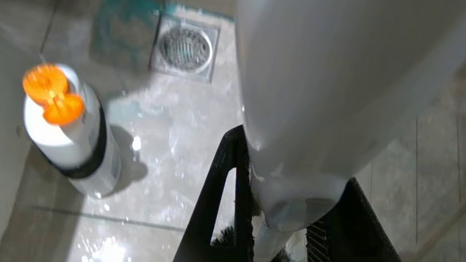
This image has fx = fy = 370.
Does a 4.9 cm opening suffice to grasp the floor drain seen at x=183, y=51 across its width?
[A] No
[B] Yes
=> [A] No
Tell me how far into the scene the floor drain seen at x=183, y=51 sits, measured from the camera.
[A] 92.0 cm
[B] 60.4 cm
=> [B] 60.4 cm
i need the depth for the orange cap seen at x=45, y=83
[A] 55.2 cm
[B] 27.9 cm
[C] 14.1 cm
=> [B] 27.9 cm
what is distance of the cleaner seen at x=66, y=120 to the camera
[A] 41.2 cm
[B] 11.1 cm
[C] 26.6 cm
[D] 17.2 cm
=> [C] 26.6 cm
